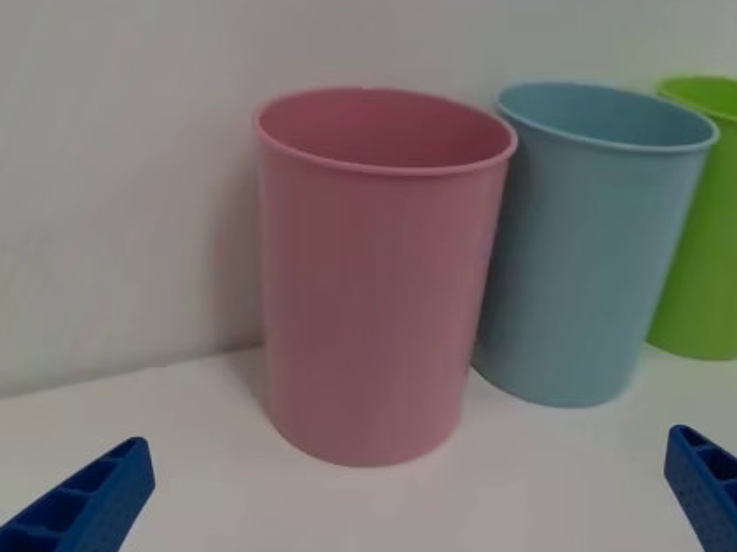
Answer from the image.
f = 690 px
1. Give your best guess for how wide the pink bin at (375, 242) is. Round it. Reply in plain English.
6 inches wide.
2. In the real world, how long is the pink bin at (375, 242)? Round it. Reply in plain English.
Probably 11 inches.
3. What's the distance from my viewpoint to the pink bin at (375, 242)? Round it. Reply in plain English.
Close to 15 inches.
